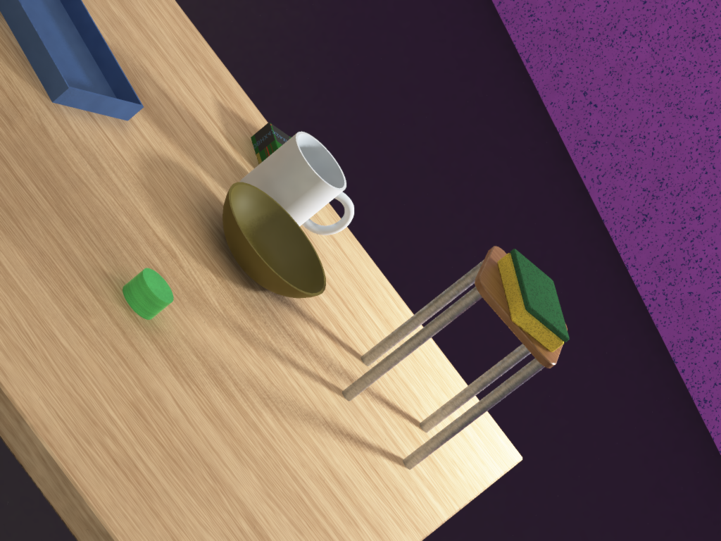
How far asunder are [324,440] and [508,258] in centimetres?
26.7

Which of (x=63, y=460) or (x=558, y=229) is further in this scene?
(x=558, y=229)

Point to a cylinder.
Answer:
(148, 294)

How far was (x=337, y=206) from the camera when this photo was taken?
5.544m

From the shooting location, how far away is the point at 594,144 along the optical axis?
692.7 centimetres

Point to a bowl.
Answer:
(270, 244)

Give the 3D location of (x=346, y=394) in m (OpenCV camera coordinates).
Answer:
(-0.014, 0.122, 2.895)

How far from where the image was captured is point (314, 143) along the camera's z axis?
9.994ft

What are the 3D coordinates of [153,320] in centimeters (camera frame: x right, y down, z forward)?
(-18.7, 4.5, 266.6)

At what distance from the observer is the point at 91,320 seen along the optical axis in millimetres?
2567

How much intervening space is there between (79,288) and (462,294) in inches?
126.81

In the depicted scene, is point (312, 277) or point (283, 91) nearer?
point (312, 277)

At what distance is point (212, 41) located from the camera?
557.6 cm

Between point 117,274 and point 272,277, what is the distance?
0.235 meters

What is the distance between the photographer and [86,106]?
283.4 cm

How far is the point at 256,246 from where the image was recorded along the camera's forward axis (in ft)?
9.681

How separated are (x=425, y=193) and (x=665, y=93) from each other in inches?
42.20

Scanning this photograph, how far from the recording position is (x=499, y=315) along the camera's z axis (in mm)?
2832

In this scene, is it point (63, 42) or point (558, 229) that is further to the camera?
point (558, 229)
